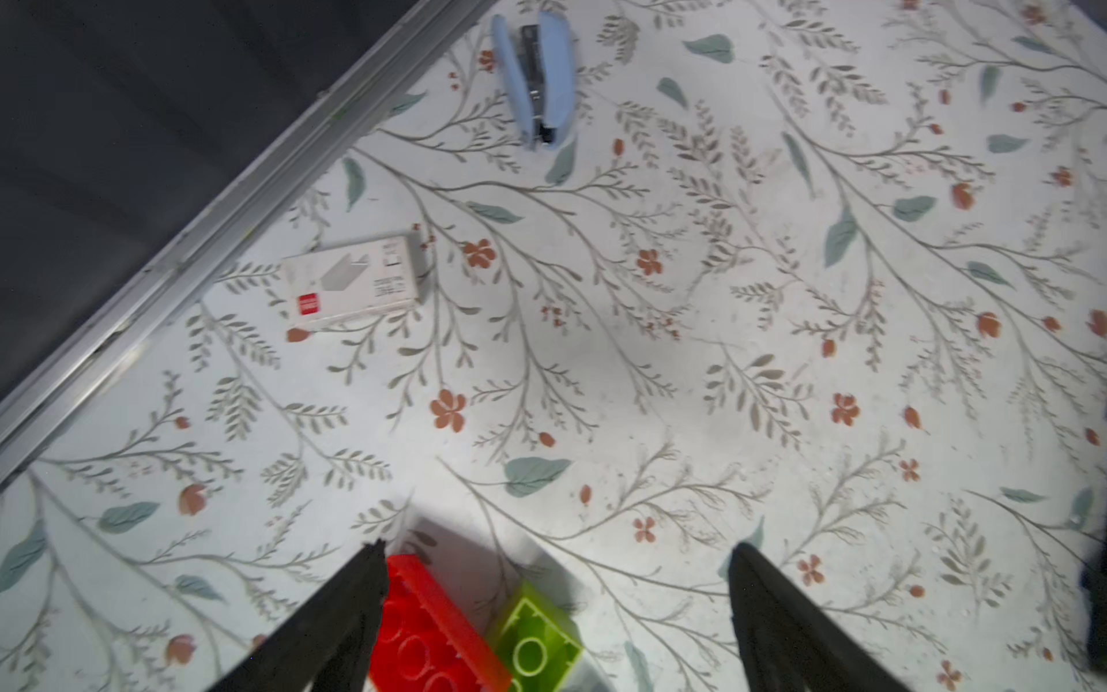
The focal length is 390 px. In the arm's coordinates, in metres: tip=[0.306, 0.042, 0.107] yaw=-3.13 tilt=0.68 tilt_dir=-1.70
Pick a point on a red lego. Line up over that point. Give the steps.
Red lego: pixel (432, 654)
Going straight down, the gripper lands at: (531, 498)
Error right in the picture ≈ -0.038 m
Error up in the picture ≈ -0.048 m
Picture right, in the arm's axes = (cos(yaw), sin(yaw)) = (cos(-3.13), sin(-3.13)) = (-1.000, -0.012)
Picture up, in the arm's axes = (-sin(yaw), cos(yaw)) = (0.012, -1.000)
Move = error right * picture right + error up * picture up = -0.038 * (-1.000, -0.012) + (-0.048) * (0.012, -1.000) = (0.037, 0.048) m
New position = tip + move = (0.306, 0.042) + (0.037, 0.048) = (0.343, 0.090) m
Distance to move = sqrt(0.037^2 + 0.048^2) = 0.061 m
Already lined up (within 0.02 m)? 0.061 >= 0.02, so no
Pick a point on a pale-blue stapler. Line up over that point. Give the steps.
Pale-blue stapler: pixel (539, 68)
Going straight down, the gripper lands at: (531, 498)
Error right in the picture ≈ 0.001 m
Error up in the picture ≈ 0.195 m
Picture right, in the arm's axes = (cos(yaw), sin(yaw)) = (cos(-3.13), sin(-3.13)) = (-1.000, -0.012)
Picture up, in the arm's axes = (-sin(yaw), cos(yaw)) = (0.012, -1.000)
Move = error right * picture right + error up * picture up = 0.001 * (-1.000, -0.012) + 0.195 * (0.012, -1.000) = (0.001, -0.195) m
New position = tip + move = (0.306, 0.042) + (0.001, -0.195) = (0.307, -0.153) m
Distance to move = sqrt(0.001^2 + (-0.195)^2) = 0.195 m
Already lined up (within 0.02 m)? 0.195 >= 0.02, so no
